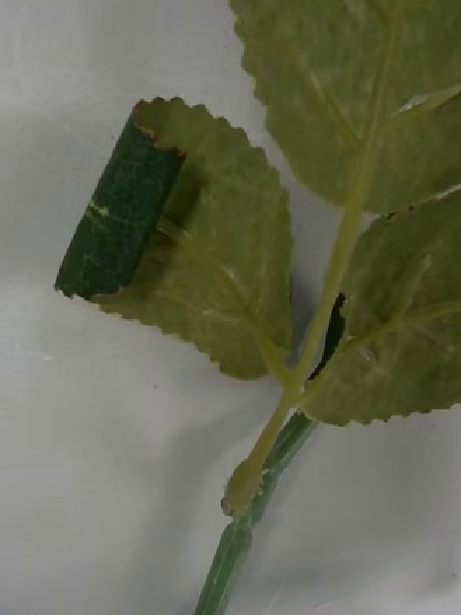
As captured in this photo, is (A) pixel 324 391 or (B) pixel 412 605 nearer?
(A) pixel 324 391

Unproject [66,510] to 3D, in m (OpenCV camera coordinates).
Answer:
(-0.029, 0.035, 0.092)

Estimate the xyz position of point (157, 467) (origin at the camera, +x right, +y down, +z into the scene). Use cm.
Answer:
(-1.3, 2.8, 9.4)

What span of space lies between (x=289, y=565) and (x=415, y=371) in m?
0.051

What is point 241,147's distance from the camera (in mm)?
73

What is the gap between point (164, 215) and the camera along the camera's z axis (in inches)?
2.86

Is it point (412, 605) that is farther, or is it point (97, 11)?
point (412, 605)

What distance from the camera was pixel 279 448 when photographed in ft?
0.309

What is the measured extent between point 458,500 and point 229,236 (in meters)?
0.074

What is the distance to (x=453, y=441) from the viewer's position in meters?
0.104

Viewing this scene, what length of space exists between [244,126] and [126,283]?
0.103ft

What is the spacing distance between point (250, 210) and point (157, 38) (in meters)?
0.030

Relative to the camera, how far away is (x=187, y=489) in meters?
0.095

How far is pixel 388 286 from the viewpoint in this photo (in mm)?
76

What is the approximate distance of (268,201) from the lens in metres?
0.073

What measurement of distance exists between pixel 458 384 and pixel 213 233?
0.130ft

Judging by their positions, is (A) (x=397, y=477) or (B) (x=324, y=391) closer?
(B) (x=324, y=391)

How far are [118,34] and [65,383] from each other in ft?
0.171

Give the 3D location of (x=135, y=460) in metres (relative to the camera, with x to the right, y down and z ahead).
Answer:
(-0.016, 0.026, 0.093)

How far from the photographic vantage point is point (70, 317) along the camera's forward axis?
0.282ft

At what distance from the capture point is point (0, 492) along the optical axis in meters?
0.089
